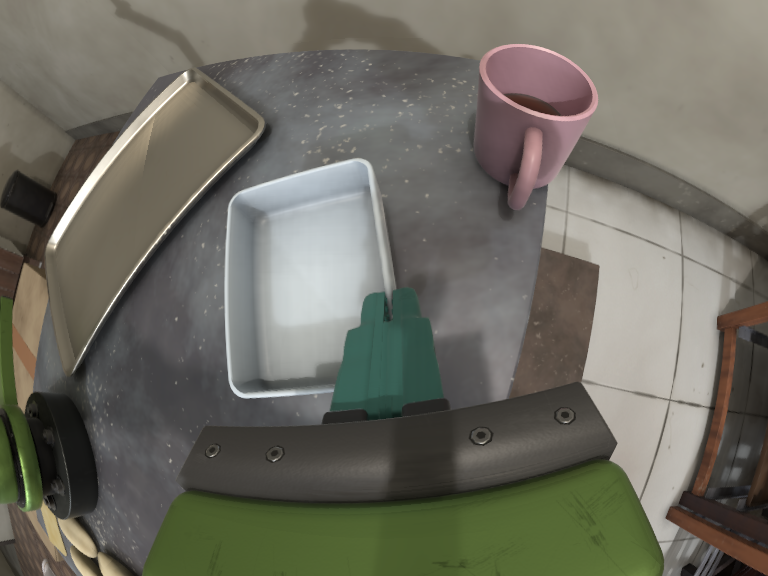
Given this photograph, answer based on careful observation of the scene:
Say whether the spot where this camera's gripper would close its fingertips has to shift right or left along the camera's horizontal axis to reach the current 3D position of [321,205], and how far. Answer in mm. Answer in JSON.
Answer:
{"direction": "left", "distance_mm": 45}

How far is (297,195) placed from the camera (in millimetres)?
187

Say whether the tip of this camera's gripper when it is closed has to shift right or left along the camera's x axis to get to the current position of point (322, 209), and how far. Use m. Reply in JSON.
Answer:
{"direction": "left", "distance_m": 0.044}

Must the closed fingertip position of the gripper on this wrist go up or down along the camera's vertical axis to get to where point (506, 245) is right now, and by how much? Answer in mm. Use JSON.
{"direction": "up", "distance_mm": 44}

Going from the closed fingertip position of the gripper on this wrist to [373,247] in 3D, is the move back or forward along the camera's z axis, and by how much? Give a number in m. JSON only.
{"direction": "forward", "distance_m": 0.032}

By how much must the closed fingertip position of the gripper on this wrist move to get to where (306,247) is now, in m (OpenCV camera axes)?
(-0.053, -0.038, 0.039)

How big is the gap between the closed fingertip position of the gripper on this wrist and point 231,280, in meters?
0.09

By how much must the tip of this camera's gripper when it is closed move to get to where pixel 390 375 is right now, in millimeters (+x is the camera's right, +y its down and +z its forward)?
(-3, 13, -59)

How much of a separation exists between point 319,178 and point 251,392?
12.3 cm

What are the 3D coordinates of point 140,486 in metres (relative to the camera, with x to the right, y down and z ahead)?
(-0.248, 0.202, 0.212)

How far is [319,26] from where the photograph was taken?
1.767 ft

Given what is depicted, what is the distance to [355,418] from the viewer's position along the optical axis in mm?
77

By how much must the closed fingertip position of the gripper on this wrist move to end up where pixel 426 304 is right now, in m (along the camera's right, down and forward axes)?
(0.024, -0.002, 0.064)

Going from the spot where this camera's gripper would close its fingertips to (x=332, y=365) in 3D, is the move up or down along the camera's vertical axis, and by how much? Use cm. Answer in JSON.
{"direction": "down", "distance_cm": 3.0}

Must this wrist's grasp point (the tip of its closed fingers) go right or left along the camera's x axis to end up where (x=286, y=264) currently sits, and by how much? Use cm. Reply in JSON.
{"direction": "left", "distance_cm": 6.6}

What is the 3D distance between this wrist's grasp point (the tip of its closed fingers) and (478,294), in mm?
85

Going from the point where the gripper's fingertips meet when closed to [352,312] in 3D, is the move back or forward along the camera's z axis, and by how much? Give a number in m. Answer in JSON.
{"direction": "forward", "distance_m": 0.025}

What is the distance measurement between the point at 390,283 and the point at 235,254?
0.309 feet

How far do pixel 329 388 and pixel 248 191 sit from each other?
12.3cm

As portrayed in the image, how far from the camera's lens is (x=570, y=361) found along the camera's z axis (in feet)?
1.79
